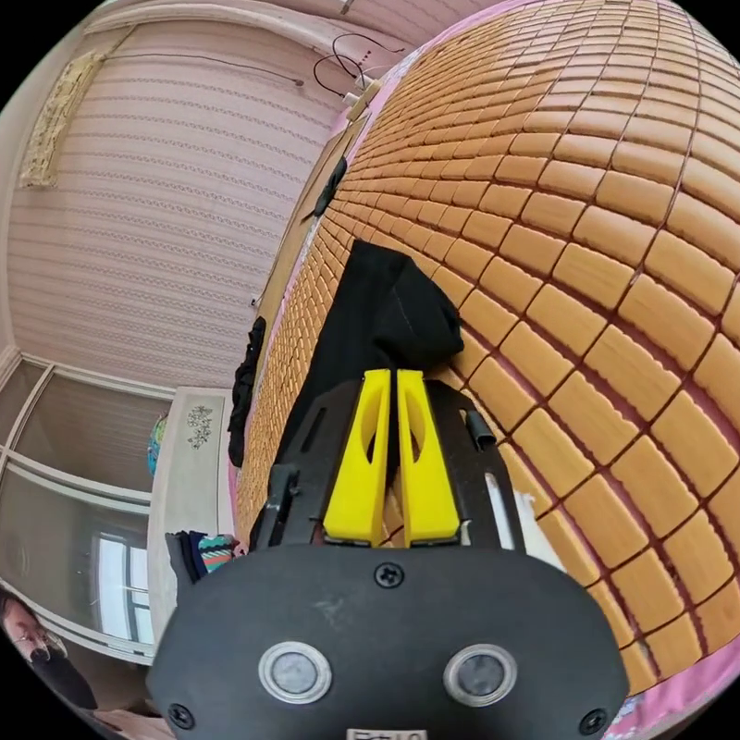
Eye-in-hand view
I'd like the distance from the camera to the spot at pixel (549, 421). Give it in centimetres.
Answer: It's about 10.7cm away.
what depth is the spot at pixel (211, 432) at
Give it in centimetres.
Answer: Estimated at 181.5cm.
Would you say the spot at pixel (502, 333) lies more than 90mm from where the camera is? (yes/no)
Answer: Yes
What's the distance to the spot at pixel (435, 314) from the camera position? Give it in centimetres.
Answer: Roughly 16.8cm.
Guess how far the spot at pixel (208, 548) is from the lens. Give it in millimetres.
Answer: Approximately 743mm.
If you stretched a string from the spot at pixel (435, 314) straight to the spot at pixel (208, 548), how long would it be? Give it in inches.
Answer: About 44.6in.
